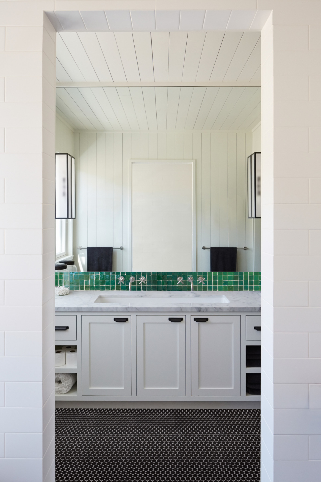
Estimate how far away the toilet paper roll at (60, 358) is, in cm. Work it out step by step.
Edges: (60, 350), (60, 366)
True span ≈ 12.4 cm
Span in the image = 366 - 350 = 16 px
Focal length ≈ 310 px
Depth = focal length × true span / span in the image = 310 × 12.4 / 16 = 240.2 cm
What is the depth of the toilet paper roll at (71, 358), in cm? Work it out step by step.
Edges: (70, 349), (70, 368)
True span ≈ 14.4 cm
Span in the image = 368 - 349 = 19 px
Depth = focal length × true span / span in the image = 310 × 14.4 / 19 = 234.9 cm
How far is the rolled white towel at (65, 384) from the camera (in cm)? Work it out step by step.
Edges: (55, 381), (76, 381)
True span ≈ 16.3 cm
Span in the image = 76 - 55 = 21 px
Depth = focal length × true span / span in the image = 310 × 16.3 / 21 = 240.6 cm
